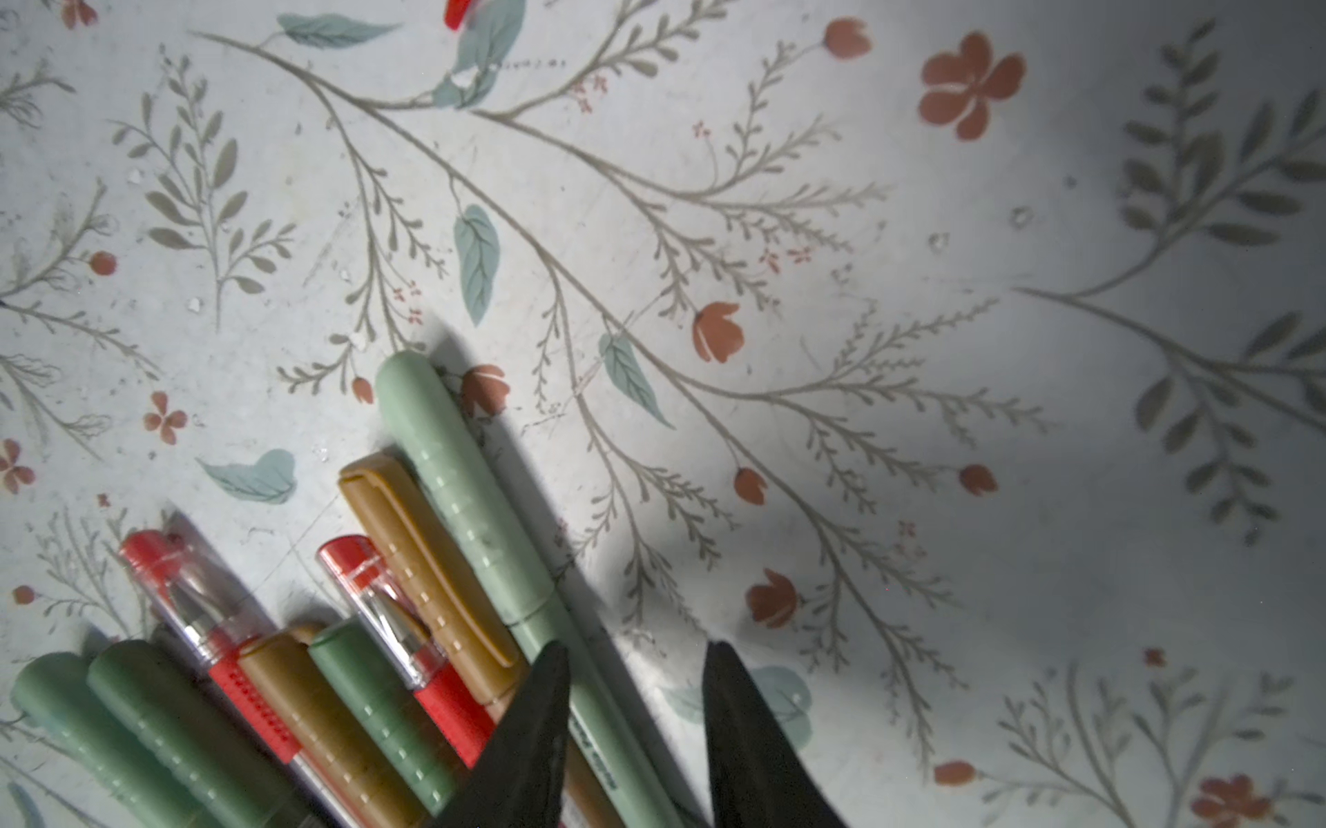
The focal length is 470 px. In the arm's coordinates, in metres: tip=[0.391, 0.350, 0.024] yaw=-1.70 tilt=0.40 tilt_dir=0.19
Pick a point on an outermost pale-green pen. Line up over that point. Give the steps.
Outermost pale-green pen: pixel (458, 487)
Spot straight below the gripper: (651, 639)
Error right in the picture ~ -0.039 m
Error up in the picture ~ 0.035 m
Picture right, in the arm's axes = (cos(yaw), sin(yaw)) = (cos(-1.70), sin(-1.70)) = (-0.129, -0.992)
Picture up, in the arm's axes = (-sin(yaw), cos(yaw)) = (0.992, -0.129)
Move = error right * picture right + error up * picture up = -0.039 * (-0.129, -0.992) + 0.035 * (0.992, -0.129) = (0.040, 0.034) m
Goal = tip + move = (0.391, 0.350) + (0.040, 0.034) = (0.431, 0.384) m
Length of the move = sqrt(0.040**2 + 0.034**2) = 0.052 m
Lined up already (within 0.02 m)? 0.052 >= 0.02, so no
